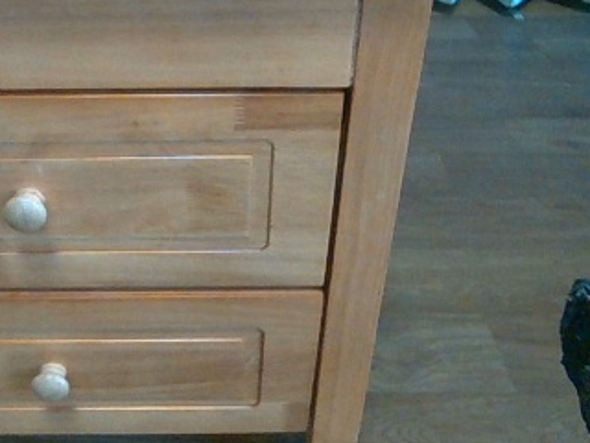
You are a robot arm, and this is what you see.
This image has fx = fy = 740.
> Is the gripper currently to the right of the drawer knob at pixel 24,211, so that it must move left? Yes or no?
Yes.
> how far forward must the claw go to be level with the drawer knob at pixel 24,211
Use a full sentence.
Along the gripper's pointing direction, the drawer knob at pixel 24,211 lies ahead of the fingertips by 27.5 cm.
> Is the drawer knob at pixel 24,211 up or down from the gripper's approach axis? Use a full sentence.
For pointing at the drawer knob at pixel 24,211, the required vertical shift in the gripper's own frame is down.
